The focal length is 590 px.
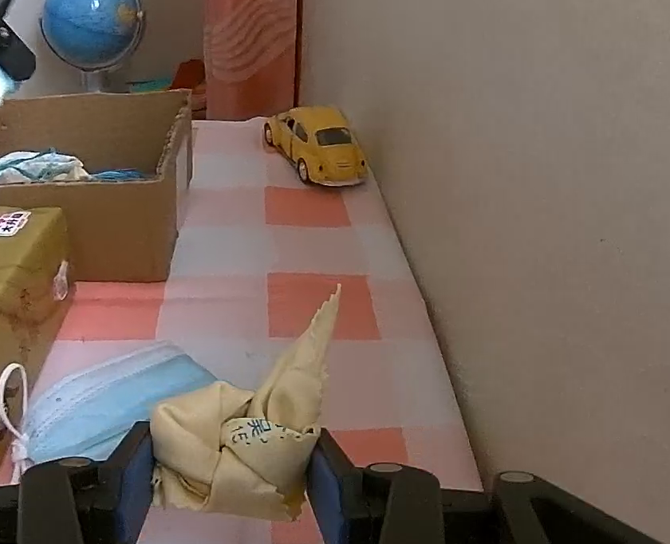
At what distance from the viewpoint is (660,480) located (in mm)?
132

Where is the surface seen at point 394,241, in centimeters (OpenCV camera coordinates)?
(3.8, -1.9, 37.4)

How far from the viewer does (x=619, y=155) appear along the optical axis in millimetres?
158

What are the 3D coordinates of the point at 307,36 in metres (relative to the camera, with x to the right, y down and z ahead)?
(-0.031, -0.345, 0.827)

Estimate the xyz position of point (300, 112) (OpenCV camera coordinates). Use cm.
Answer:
(-2.5, -12.3, 45.2)

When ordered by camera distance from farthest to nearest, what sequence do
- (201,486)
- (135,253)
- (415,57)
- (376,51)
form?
1. (376,51)
2. (415,57)
3. (135,253)
4. (201,486)

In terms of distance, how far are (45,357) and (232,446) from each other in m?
0.171

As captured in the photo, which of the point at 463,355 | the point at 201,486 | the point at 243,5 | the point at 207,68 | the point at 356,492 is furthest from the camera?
the point at 207,68

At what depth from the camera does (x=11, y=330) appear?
21.5cm

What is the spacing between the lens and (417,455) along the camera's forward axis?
0.772ft

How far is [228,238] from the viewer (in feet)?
1.184

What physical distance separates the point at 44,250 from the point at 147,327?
0.214 feet

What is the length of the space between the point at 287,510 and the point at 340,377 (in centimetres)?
13.9

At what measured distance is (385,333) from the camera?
29.8cm

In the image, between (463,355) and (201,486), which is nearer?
(201,486)

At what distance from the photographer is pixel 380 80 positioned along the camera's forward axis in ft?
1.403

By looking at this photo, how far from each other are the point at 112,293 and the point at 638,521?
0.270m

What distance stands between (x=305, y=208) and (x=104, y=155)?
5.87 inches

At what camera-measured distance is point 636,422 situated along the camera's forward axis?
14.7 centimetres

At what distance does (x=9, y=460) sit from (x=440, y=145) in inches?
10.14

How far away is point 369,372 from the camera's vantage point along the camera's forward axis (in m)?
0.273

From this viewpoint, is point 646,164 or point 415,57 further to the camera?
point 415,57

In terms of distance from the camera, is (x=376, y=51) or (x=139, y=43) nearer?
(x=376, y=51)
